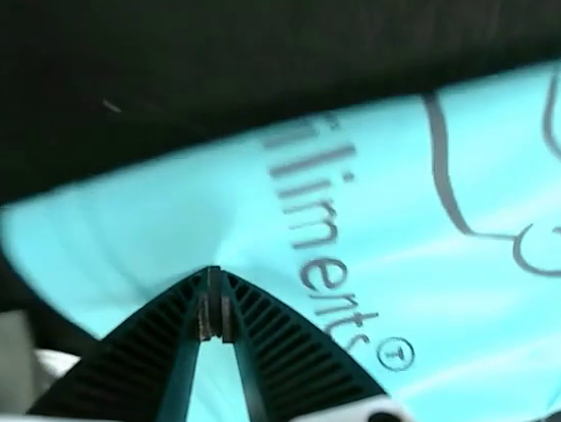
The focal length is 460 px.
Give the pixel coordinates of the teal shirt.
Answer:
(149, 235)

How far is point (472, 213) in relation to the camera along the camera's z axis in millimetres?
143

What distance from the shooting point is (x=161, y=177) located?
0.436 feet

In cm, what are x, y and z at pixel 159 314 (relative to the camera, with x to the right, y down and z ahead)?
(-2.9, 2.5, 10.9)

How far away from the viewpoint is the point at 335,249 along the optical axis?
0.139m

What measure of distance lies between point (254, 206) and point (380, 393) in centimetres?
6.3

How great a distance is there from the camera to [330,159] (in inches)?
5.13

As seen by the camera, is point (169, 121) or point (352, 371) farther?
point (169, 121)

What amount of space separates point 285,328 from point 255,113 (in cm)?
6.3

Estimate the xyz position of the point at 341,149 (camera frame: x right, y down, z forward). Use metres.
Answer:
(0.017, -0.017, 0.131)

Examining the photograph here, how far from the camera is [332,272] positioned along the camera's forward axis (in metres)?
0.143

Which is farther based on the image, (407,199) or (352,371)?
(407,199)

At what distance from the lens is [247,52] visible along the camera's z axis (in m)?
0.125

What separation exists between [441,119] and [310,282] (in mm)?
61

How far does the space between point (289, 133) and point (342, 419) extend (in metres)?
0.080

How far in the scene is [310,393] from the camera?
8.6cm

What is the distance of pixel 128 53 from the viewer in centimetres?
12.2
